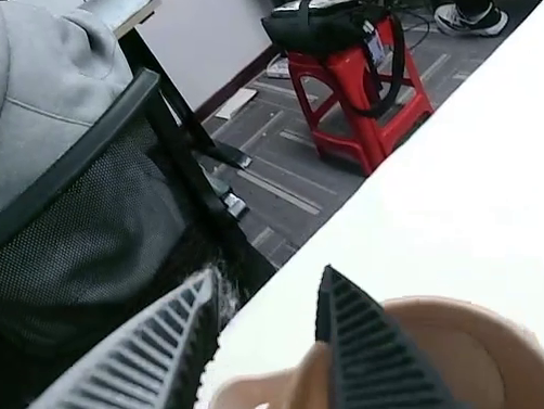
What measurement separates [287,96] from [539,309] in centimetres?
191.2

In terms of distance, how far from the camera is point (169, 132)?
603 mm

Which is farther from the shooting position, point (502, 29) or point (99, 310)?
point (502, 29)

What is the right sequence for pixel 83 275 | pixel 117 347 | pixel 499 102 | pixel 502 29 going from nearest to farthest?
pixel 117 347, pixel 499 102, pixel 83 275, pixel 502 29

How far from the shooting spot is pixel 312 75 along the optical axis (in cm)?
154.6

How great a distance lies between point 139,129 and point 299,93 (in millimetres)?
1180

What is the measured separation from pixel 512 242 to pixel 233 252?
48.0 cm

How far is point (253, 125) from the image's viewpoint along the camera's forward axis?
215.4cm

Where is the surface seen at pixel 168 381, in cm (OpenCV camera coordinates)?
(-1.9, 3.2, 9.0)

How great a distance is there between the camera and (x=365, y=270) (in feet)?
1.49

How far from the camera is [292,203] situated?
5.559ft

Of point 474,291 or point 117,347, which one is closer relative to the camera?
point 117,347

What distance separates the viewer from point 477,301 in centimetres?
39.1

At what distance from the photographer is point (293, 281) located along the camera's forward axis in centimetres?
48.3

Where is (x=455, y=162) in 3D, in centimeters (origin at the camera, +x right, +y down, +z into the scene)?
(18.1, -4.2, 49.3)

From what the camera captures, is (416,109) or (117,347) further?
(416,109)

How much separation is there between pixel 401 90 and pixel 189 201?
51.31 inches

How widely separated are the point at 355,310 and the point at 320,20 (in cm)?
135.7

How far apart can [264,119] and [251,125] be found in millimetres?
64

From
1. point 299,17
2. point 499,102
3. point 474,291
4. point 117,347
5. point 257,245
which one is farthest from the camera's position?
point 257,245

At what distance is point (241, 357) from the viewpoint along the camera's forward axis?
1.481 ft

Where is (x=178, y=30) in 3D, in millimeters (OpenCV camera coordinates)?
(-411, -760, 2116)

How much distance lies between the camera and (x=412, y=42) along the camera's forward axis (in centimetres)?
211.7
